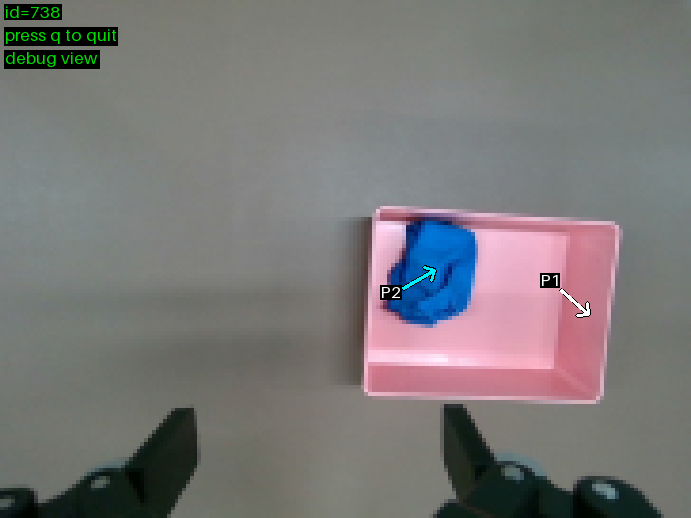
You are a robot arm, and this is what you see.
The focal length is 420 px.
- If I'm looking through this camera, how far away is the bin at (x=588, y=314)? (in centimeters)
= 58.7
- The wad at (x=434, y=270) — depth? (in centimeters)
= 58.4
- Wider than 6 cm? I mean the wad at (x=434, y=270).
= yes
